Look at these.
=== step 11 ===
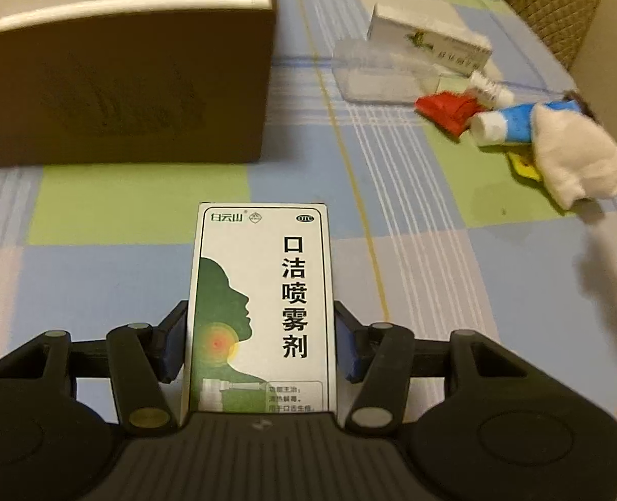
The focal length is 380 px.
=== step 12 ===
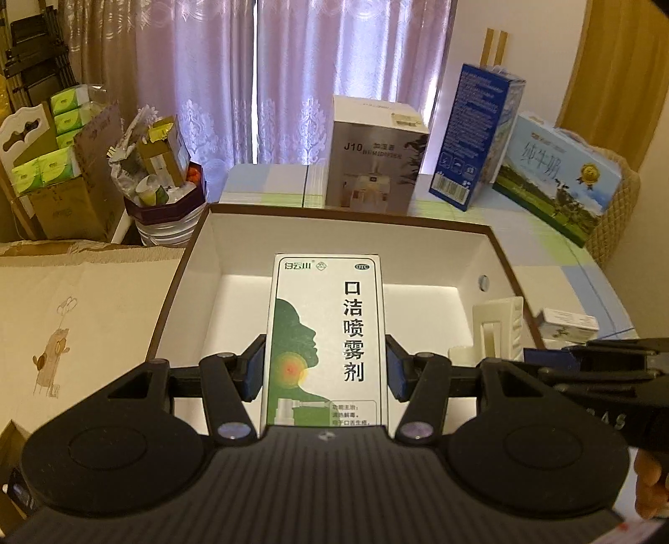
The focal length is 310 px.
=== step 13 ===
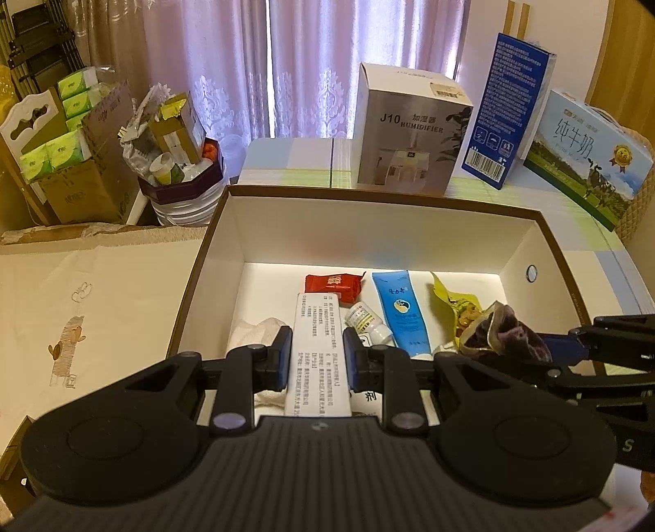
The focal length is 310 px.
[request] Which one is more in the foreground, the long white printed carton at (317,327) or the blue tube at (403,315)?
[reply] the long white printed carton
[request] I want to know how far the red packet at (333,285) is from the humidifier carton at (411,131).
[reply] 8.2 inches
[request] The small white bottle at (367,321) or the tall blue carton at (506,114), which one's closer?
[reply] the small white bottle
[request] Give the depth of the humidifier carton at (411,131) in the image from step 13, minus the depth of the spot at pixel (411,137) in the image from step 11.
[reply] 2.2 inches
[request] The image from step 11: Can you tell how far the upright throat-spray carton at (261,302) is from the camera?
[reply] 5.3 inches
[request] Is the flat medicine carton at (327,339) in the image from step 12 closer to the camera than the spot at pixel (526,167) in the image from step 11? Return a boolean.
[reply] true
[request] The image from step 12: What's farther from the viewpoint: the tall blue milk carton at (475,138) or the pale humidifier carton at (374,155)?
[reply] the tall blue milk carton
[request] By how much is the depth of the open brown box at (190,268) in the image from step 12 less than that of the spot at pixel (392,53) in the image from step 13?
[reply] 31.6 inches
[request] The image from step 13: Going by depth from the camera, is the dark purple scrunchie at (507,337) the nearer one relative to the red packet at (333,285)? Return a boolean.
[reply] true
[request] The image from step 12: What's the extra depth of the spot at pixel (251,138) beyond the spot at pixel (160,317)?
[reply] 45.4 inches
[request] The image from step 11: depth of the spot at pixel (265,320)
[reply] 5.2 inches
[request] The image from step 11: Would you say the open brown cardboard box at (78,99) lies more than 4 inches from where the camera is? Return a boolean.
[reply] true
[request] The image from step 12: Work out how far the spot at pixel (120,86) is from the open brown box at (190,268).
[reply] 58.1 inches
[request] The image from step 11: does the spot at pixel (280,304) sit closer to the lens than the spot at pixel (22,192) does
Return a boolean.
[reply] true
